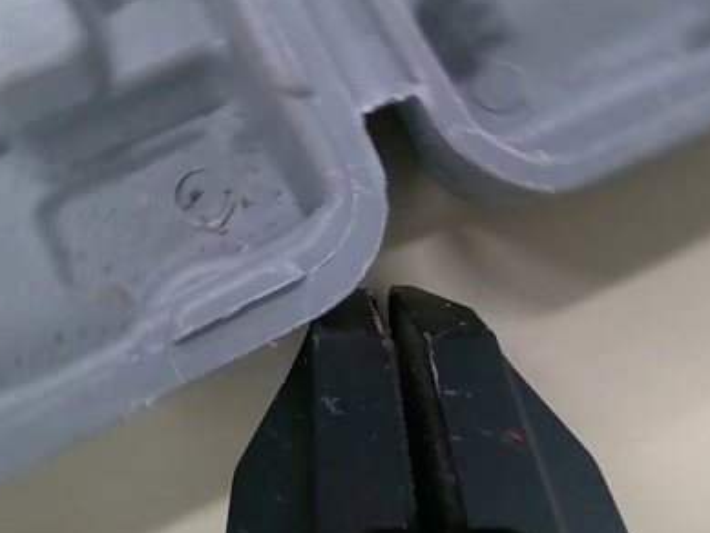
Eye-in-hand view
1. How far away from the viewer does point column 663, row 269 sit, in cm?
Around 10.6 cm.
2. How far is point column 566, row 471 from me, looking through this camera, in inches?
Roughly 2.5 in.
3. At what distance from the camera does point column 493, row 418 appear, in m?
That's 0.067 m.
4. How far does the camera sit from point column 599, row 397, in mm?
Its depth is about 101 mm.
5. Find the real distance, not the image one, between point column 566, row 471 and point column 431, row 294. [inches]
approx 1.3 in
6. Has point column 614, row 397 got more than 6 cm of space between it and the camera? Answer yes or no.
yes
